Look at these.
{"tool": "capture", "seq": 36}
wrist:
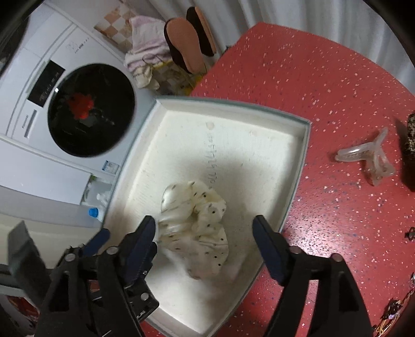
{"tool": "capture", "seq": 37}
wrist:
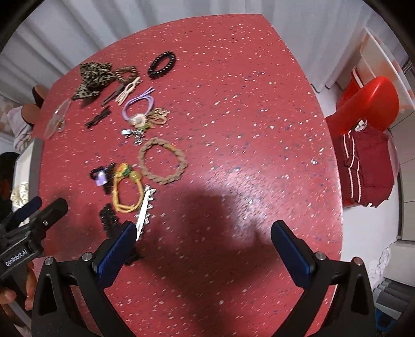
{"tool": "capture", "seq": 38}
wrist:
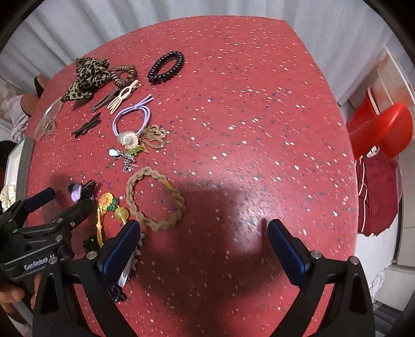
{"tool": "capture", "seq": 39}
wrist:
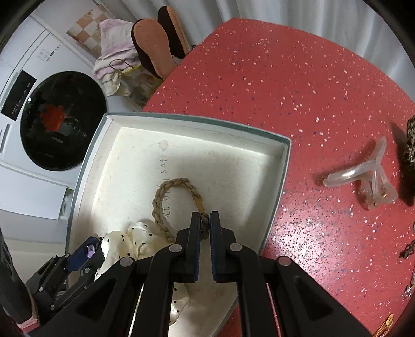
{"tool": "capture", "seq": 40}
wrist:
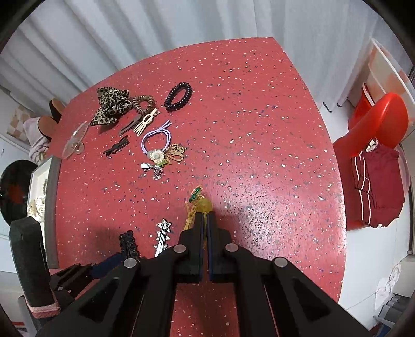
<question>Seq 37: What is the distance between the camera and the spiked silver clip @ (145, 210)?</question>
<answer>approx. 16.2 cm</answer>
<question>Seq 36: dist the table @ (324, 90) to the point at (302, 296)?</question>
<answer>approx. 23.6 cm</answer>
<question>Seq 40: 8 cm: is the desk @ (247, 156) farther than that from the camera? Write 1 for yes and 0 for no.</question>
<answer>1</answer>
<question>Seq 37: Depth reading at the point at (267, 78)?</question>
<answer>approx. 18.2 cm</answer>
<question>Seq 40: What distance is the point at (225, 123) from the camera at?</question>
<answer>approx. 21.2 cm</answer>
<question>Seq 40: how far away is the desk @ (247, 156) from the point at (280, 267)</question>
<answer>approx. 14.8 cm</answer>
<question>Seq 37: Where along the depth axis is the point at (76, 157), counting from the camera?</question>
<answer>approx. 20.5 cm</answer>
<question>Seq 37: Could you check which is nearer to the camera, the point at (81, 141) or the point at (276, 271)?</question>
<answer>the point at (276, 271)</answer>
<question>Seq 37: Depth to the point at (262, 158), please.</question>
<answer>approx. 16.3 cm</answer>
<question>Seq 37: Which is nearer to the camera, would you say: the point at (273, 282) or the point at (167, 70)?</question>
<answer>the point at (273, 282)</answer>
